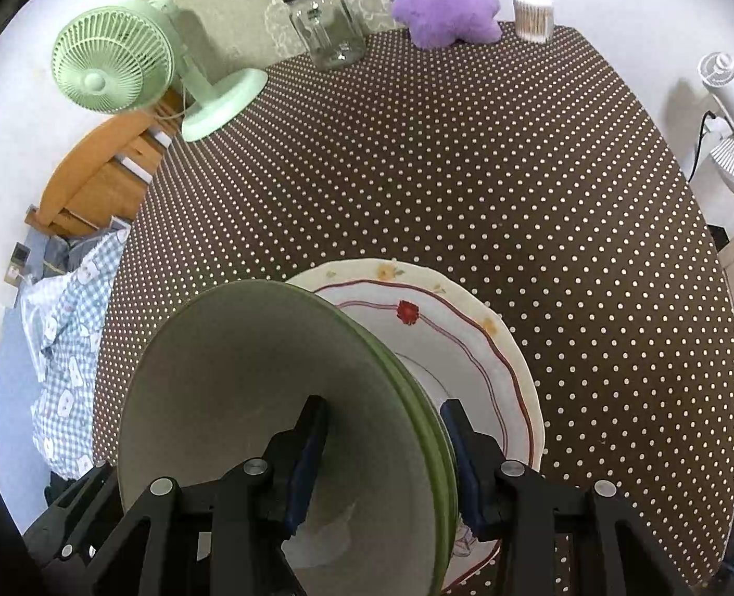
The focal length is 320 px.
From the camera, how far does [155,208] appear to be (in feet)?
1.266

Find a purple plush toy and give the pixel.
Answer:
(442, 5)

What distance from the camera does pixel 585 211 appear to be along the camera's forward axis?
0.201 meters

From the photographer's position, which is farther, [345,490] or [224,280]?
[224,280]

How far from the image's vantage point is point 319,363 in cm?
10.8

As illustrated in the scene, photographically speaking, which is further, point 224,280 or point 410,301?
point 224,280

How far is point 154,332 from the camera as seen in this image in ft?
0.971

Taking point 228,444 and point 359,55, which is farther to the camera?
point 359,55

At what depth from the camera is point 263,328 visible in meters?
0.115

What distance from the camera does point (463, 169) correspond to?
0.245 m

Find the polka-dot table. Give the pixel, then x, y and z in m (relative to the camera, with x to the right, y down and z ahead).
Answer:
(463,176), at (0.078, -0.101, 0.243)

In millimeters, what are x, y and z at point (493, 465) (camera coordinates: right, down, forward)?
(35, 46, 75)

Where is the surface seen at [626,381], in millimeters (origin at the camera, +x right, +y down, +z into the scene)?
(170, 51, 155)

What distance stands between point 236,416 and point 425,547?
92mm

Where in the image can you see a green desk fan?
[124, 73]

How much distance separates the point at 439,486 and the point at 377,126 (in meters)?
0.317

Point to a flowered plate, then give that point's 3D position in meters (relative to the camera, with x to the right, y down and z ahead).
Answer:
(467, 348), at (0.051, 0.025, 0.156)

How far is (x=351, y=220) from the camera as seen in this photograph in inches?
10.20

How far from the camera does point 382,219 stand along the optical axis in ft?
0.820

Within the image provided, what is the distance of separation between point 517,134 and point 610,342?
19.8 cm

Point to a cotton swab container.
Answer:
(532,15)

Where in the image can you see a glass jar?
(329, 31)
